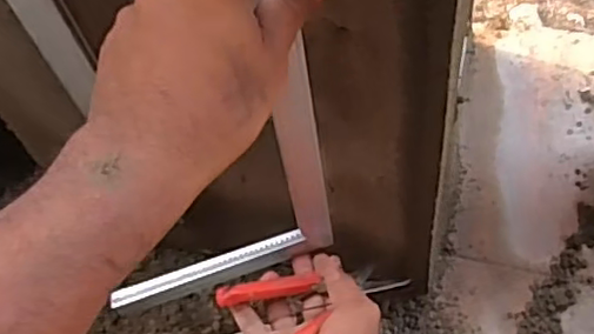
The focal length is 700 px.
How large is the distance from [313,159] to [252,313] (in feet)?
0.549

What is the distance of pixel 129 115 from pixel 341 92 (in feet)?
0.637

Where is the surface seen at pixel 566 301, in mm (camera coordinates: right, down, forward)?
(303, 152, 746)

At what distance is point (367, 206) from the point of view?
0.621 metres

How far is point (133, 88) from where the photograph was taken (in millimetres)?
343

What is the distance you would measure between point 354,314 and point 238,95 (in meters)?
0.266

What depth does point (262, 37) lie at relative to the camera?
35.9 centimetres

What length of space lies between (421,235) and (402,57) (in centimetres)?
24.6

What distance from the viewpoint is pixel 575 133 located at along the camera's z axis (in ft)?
2.863

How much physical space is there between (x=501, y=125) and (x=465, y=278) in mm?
230

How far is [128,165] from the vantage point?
0.315m

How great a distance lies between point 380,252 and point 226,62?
365 mm

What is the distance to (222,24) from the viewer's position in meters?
0.343

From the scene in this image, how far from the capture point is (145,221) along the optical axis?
1.015 ft

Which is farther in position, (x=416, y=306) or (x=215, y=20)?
(x=416, y=306)

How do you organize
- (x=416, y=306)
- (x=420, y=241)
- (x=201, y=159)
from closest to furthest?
(x=201, y=159) < (x=420, y=241) < (x=416, y=306)

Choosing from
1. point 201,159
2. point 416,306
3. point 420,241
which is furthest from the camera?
point 416,306

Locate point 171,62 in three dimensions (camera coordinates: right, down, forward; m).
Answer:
(-0.055, -0.047, 0.341)

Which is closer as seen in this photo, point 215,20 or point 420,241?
point 215,20

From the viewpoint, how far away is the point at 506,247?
0.797m

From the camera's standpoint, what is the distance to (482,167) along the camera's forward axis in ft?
2.829

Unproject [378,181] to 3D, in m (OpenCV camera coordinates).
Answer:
(0.068, 0.012, 0.578)
